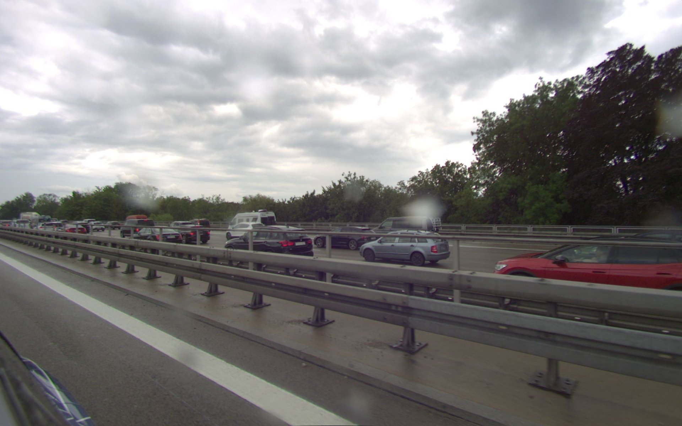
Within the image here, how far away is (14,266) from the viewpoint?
10.7 meters

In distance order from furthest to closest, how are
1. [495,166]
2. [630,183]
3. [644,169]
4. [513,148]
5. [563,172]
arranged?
[513,148], [563,172], [495,166], [630,183], [644,169]

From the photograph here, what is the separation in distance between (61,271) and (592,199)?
4262cm

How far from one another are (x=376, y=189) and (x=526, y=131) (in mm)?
22271

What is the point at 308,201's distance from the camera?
198 feet

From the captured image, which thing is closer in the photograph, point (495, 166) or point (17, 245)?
point (17, 245)

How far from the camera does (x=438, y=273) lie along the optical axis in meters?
12.8

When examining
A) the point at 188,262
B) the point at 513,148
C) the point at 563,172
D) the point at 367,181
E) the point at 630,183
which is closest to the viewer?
the point at 188,262

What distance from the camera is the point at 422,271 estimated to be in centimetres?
1337

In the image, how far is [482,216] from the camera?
176ft

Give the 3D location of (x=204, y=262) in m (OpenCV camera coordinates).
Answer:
(-4.66, 1.74, 12.57)

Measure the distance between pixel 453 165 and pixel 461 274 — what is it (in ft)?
225

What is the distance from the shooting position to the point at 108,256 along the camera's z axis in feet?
29.6

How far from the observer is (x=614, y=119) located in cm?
2858

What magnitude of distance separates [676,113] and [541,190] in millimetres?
10690

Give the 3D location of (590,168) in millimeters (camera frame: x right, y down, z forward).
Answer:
(22517, -3693, 31318)

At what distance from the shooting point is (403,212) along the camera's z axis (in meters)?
70.3

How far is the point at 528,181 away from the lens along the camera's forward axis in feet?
118

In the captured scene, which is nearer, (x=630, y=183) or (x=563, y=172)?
(x=630, y=183)

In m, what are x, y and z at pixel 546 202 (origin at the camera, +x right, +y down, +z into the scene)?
(18.61, -0.81, 31.22)

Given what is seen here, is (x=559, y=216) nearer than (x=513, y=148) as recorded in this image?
Yes

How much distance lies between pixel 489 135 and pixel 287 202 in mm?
39318

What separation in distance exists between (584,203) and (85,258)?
4287cm
